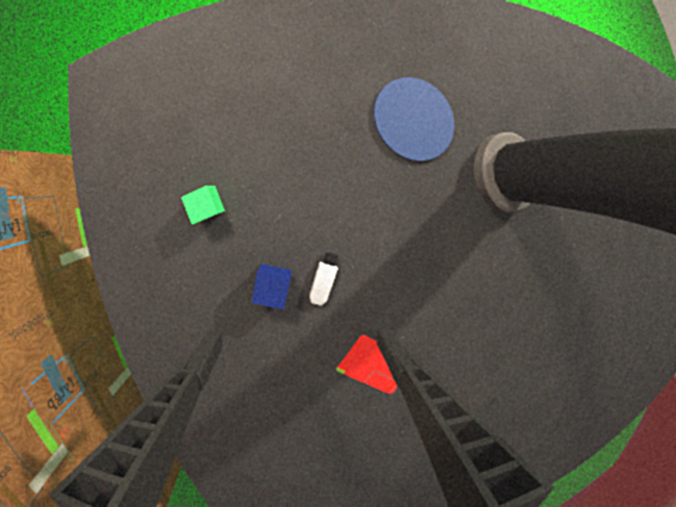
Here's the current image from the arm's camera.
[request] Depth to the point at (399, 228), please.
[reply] 299 millimeters
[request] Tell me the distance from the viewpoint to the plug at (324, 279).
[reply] 290 millimeters
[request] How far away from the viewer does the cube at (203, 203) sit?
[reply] 242 millimeters
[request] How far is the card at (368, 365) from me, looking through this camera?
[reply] 328 millimeters
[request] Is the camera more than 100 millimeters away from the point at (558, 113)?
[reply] yes
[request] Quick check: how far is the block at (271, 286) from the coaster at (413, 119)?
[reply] 217 millimeters
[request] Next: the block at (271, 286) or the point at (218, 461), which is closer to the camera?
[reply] the block at (271, 286)
